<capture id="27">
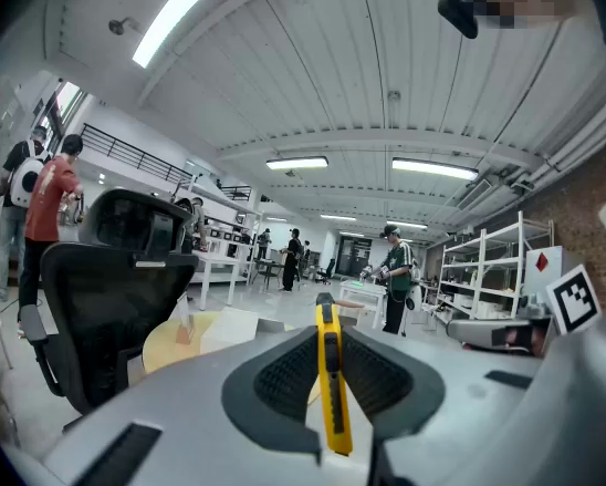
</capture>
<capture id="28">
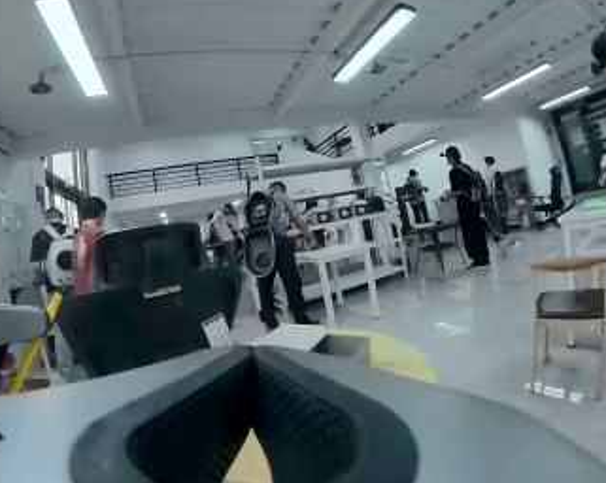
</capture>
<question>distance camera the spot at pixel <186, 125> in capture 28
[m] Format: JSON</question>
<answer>{"result_m": 3.56}</answer>
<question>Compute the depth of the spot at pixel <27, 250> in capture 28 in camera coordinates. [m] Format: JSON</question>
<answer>{"result_m": 2.41}</answer>
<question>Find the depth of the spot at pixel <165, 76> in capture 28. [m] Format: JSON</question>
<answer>{"result_m": 2.56}</answer>
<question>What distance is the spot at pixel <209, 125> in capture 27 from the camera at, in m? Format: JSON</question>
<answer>{"result_m": 2.55}</answer>
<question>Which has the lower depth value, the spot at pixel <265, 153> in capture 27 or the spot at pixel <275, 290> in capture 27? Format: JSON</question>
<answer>{"result": "spot at pixel <265, 153> in capture 27"}</answer>
